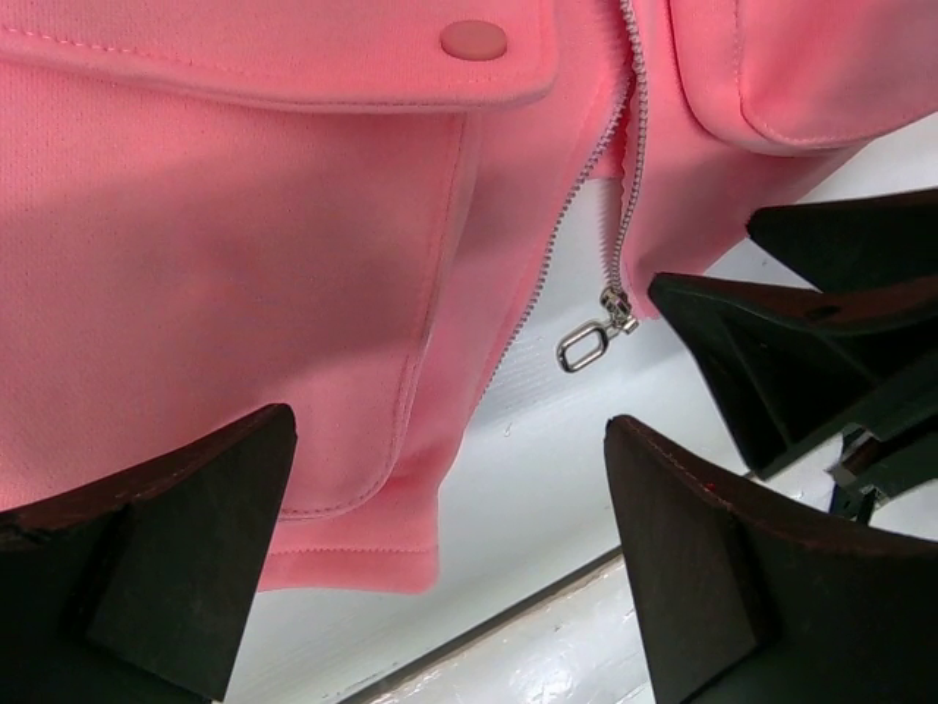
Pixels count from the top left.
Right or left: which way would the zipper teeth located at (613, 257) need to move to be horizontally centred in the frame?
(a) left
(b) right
(a) left

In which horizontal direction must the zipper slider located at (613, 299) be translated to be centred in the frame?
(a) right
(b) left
(b) left

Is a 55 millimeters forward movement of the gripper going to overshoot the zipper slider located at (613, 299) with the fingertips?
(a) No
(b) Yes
(a) No

